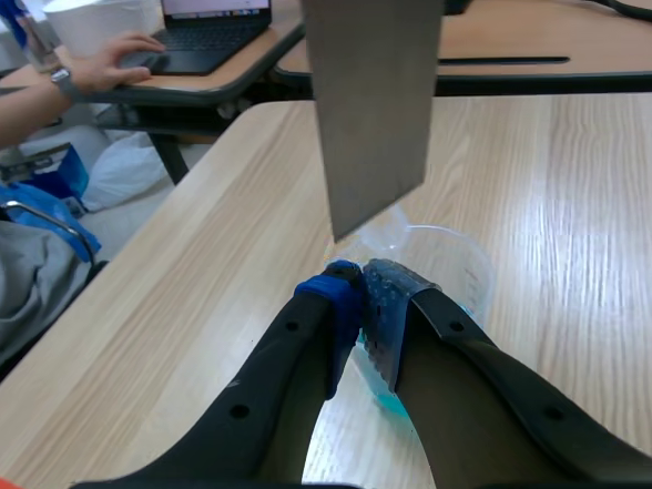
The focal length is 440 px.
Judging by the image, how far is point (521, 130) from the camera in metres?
0.456

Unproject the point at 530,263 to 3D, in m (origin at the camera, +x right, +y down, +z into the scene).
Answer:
(0.156, 0.014, 0.330)

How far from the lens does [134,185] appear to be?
6.512 ft

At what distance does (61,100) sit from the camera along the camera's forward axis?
80.1 cm

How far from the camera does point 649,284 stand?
0.972 feet

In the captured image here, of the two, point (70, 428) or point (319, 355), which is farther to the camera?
point (70, 428)

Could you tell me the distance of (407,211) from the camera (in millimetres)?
404

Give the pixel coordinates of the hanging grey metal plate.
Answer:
(374,98)

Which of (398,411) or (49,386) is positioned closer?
(398,411)

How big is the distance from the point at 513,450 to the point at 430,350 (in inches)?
1.11

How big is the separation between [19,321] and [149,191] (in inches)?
61.64

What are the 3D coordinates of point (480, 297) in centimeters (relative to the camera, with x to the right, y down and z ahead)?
(8.3, 2.9, 23.2)

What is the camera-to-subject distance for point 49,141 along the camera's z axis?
2.006 metres

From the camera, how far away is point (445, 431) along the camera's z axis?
88 mm

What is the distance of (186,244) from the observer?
43.9 cm

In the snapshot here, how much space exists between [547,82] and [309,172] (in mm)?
304

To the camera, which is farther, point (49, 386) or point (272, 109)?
point (272, 109)

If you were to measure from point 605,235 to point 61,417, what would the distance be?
0.438 meters
